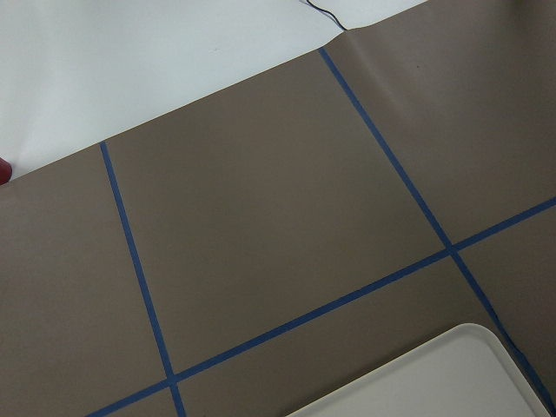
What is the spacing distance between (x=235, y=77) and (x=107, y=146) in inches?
11.68

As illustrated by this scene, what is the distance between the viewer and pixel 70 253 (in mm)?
598

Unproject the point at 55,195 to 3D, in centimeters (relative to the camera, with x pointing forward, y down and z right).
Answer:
(63.9, -2.4, -35.4)

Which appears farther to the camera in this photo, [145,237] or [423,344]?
[145,237]

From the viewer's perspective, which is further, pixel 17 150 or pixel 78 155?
pixel 17 150

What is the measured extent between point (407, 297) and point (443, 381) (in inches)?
4.08

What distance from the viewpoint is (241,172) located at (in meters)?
0.615

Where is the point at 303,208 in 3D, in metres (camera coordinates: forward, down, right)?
(0.581, -0.004, 0.036)

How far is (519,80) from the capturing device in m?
0.617

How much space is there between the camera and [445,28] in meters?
0.670

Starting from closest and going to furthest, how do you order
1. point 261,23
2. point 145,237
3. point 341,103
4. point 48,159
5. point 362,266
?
point 362,266 → point 145,237 → point 341,103 → point 48,159 → point 261,23

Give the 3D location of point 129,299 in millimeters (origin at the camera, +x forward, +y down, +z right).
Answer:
(561, 123, -207)

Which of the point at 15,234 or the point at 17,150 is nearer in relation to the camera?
the point at 15,234

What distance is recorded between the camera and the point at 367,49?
2.203 feet

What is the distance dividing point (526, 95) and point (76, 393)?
29.99 inches

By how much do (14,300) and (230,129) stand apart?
40.6 cm

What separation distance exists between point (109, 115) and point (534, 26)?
78.4 centimetres

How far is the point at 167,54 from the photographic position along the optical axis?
86.2 centimetres

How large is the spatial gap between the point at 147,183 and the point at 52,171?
0.551 feet

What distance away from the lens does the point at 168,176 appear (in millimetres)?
628

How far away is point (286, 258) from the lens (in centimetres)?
55.6

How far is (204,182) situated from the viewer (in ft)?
2.023

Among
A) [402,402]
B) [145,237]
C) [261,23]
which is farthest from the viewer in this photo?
[261,23]
